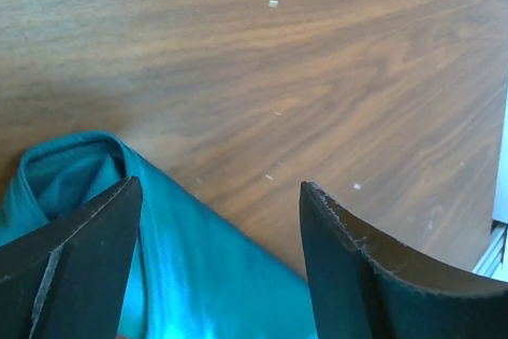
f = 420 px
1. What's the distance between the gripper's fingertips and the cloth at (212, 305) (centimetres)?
7.4cm
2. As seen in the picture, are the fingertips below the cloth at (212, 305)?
no
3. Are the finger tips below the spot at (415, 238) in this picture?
no
